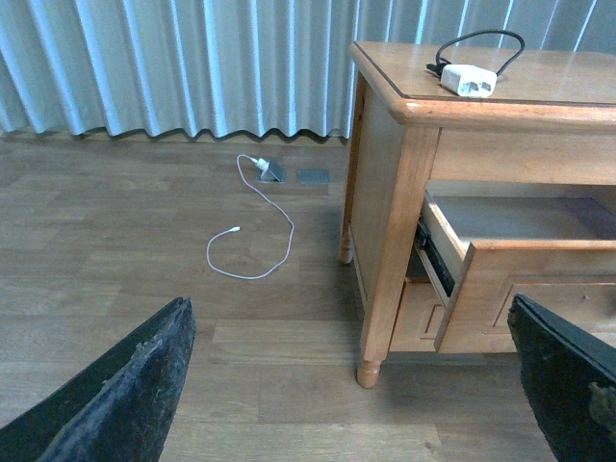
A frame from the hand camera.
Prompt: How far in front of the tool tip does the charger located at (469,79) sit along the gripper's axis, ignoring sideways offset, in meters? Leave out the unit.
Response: 0.324

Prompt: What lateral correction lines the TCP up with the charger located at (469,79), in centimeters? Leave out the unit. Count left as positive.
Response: -15.0

